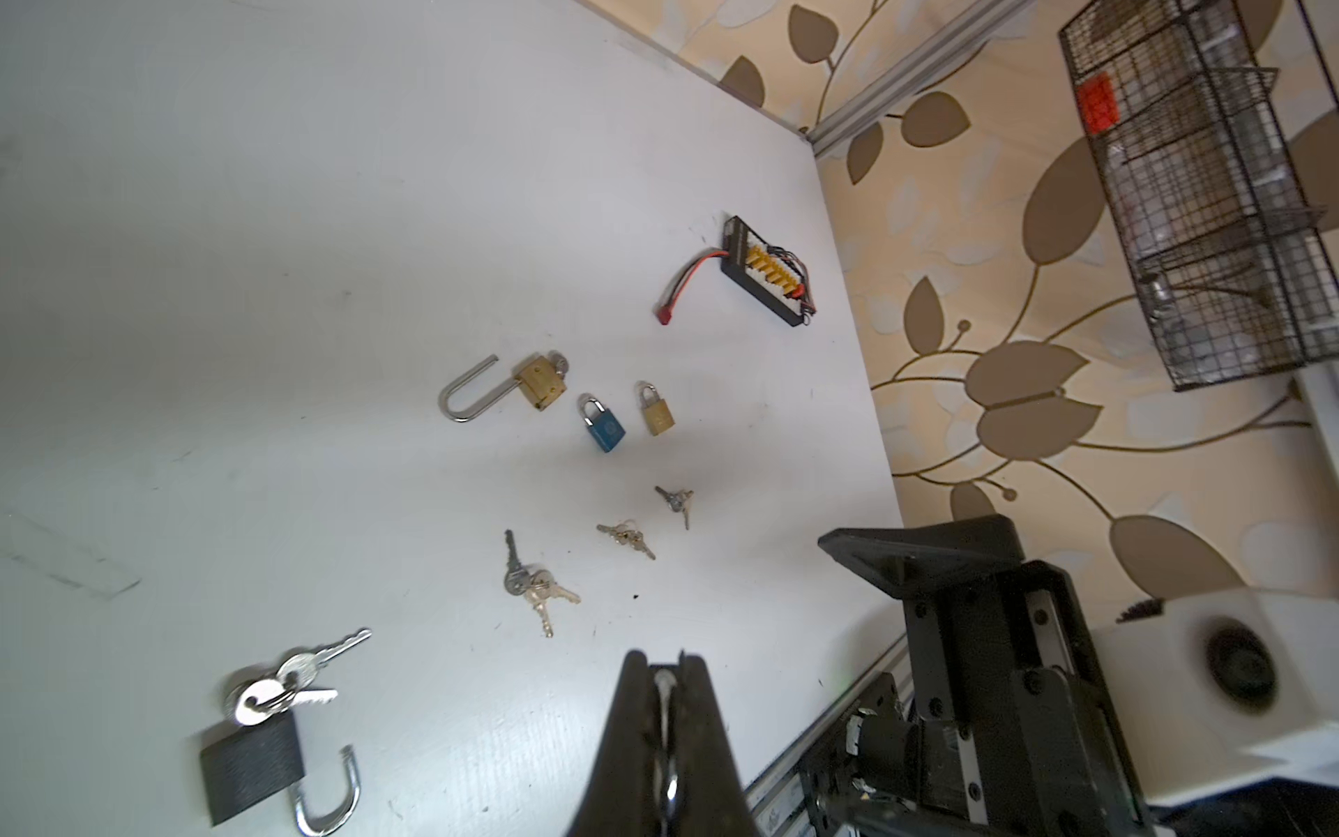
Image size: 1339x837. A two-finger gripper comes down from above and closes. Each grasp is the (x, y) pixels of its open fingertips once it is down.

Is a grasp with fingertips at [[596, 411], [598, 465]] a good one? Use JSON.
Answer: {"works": false, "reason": "finger_hits_object"}

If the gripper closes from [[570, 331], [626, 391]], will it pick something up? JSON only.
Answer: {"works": false, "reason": "misses"}

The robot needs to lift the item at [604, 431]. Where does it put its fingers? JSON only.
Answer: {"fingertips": [[584, 458], [621, 404]]}

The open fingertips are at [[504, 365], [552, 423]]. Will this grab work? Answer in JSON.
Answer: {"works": true}

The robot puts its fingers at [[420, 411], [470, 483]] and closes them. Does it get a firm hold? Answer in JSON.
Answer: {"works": false, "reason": "misses"}

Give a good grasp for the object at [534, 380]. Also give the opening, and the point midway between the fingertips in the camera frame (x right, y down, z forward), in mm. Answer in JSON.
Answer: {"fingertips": [[501, 365], [549, 428]], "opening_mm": 53, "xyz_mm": [-103, -14, 336]}

